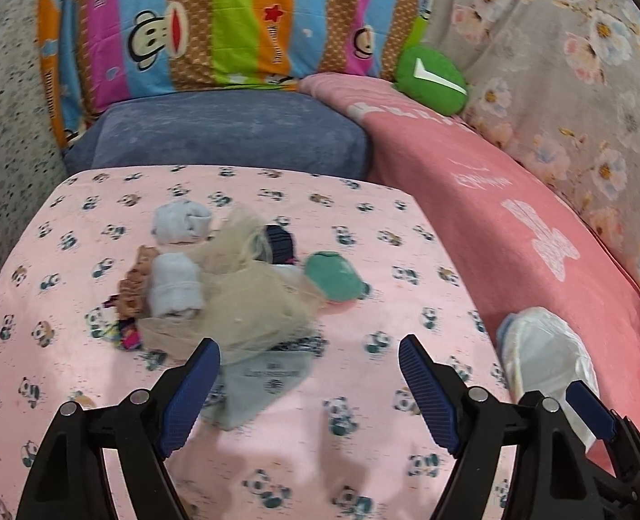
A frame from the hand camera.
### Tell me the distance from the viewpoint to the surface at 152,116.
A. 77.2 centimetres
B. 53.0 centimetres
B. 53.0 centimetres

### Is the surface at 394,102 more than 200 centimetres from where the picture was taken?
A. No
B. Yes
A. No

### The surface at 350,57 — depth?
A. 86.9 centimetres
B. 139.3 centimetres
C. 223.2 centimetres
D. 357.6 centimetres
A. 86.9 centimetres

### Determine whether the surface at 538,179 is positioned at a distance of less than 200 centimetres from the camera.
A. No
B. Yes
B. Yes

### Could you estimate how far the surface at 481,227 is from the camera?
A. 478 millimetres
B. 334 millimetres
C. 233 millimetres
A. 478 millimetres

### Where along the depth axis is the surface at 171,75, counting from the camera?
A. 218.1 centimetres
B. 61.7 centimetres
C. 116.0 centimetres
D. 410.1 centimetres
B. 61.7 centimetres

